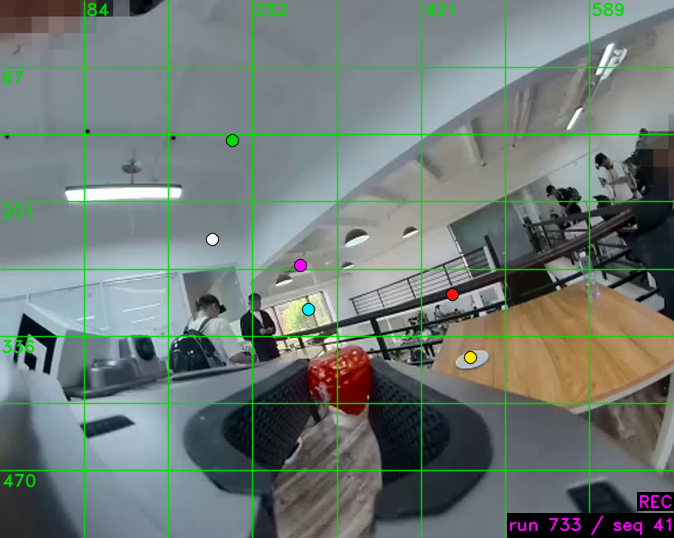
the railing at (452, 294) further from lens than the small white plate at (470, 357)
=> Yes.
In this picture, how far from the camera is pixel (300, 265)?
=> Roughly 633 cm.
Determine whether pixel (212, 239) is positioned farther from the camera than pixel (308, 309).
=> No.
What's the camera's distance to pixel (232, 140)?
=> Roughly 225 cm.
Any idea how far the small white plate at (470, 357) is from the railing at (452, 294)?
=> Roughly 70 cm.
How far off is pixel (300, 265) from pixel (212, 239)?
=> Roughly 352 cm.
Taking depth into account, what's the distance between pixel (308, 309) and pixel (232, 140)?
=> Roughly 604 cm.
